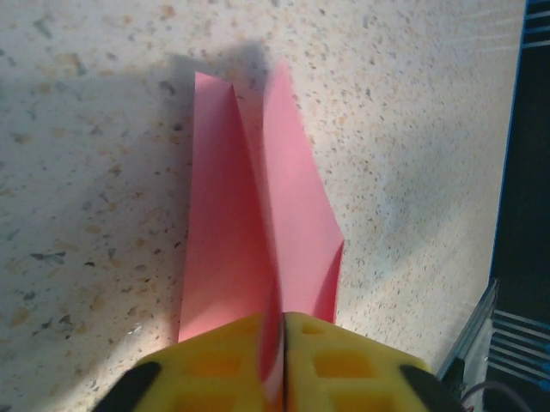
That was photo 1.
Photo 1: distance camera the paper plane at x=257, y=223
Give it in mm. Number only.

121

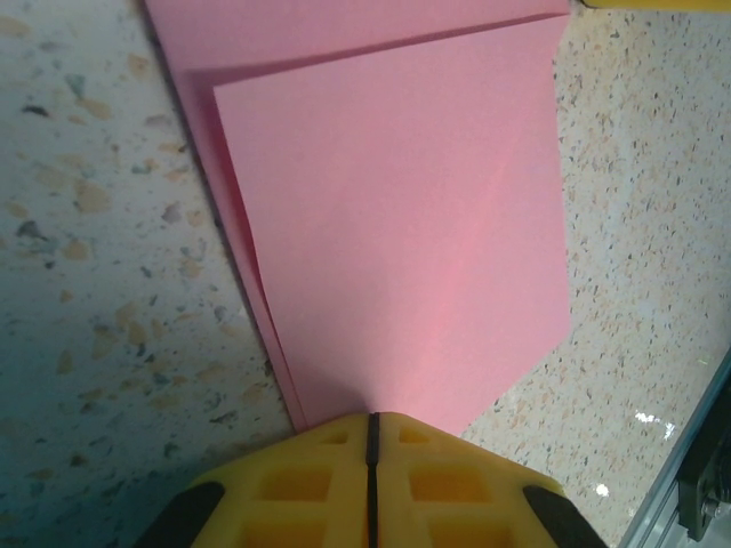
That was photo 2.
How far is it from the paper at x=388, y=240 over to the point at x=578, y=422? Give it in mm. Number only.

120

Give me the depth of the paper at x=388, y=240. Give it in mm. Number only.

89

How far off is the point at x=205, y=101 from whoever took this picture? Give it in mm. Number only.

63

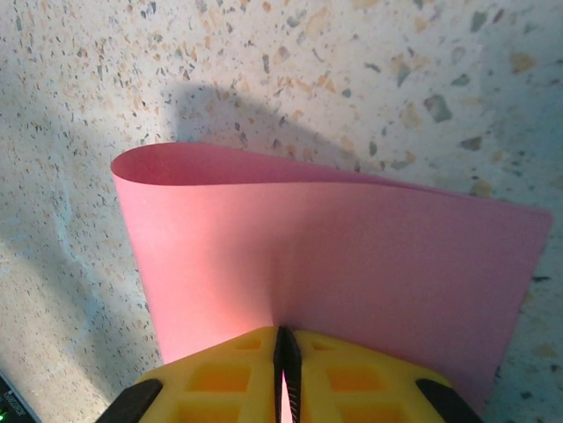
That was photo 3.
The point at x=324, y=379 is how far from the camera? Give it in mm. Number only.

64

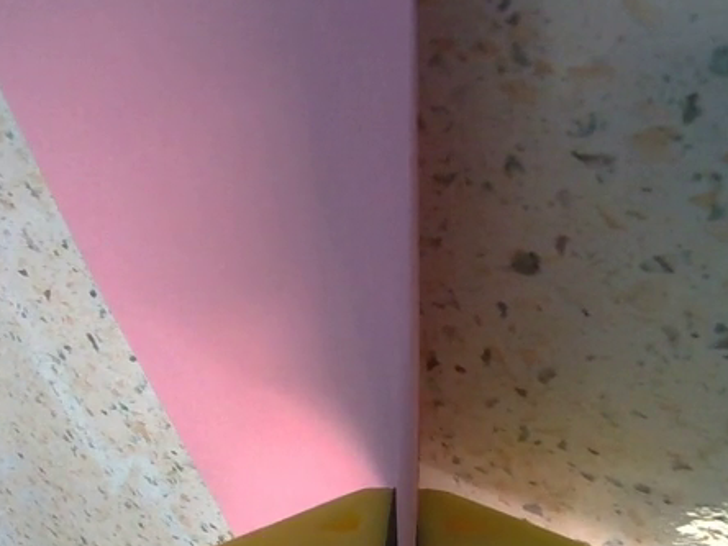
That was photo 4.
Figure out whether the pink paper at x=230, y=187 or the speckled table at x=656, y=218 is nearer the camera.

speckled table

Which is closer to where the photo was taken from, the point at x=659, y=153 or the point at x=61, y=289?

point at x=659, y=153

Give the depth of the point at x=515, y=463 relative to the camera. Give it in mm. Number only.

92

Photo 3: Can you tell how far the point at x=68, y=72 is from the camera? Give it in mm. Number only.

118

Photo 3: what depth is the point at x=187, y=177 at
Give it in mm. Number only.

88

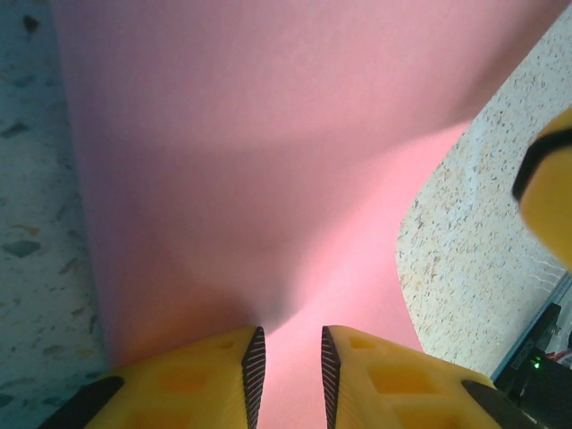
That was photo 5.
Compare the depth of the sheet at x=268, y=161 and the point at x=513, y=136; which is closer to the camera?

sheet at x=268, y=161

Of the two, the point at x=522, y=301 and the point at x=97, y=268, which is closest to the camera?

point at x=97, y=268

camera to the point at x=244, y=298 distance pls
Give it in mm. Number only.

83

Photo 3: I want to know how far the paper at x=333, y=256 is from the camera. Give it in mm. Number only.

74

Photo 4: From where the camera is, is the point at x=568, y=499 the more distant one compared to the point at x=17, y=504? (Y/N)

N.

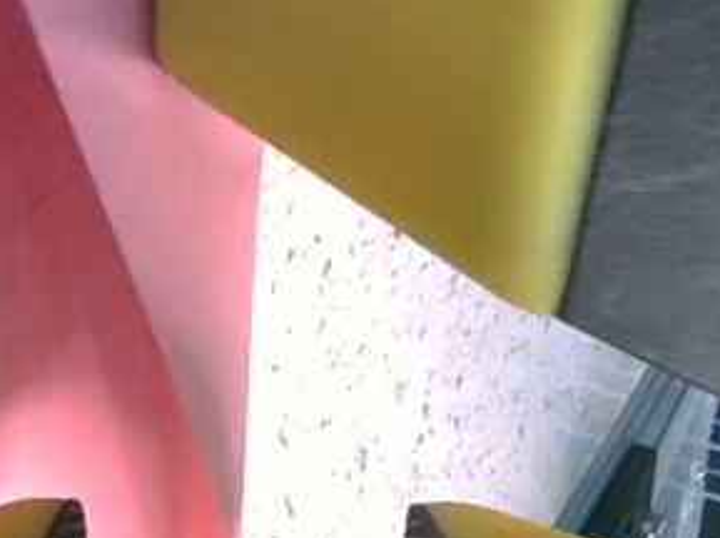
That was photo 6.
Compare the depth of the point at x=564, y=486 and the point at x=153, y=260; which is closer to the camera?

point at x=153, y=260

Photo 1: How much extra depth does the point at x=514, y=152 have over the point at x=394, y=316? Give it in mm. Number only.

273

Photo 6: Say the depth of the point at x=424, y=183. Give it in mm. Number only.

71

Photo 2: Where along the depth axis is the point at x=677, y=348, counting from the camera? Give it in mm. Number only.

218

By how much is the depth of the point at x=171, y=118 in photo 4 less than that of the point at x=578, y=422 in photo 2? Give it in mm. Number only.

64

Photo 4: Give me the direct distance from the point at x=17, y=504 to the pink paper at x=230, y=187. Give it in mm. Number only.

192

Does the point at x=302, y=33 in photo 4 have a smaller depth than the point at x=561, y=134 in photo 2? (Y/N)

Y.

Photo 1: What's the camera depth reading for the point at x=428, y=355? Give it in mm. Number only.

322

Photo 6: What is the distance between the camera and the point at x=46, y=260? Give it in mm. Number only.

101

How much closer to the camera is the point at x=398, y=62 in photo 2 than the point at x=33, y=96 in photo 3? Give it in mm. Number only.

57

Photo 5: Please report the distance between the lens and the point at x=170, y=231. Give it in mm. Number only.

65

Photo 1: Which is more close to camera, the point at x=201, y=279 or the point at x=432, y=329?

point at x=201, y=279

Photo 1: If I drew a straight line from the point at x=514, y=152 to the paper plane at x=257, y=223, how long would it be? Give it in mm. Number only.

553

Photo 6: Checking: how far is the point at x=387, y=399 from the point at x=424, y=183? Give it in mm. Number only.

129

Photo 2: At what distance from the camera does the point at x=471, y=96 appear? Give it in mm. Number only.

96

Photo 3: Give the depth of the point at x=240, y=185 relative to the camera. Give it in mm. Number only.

79

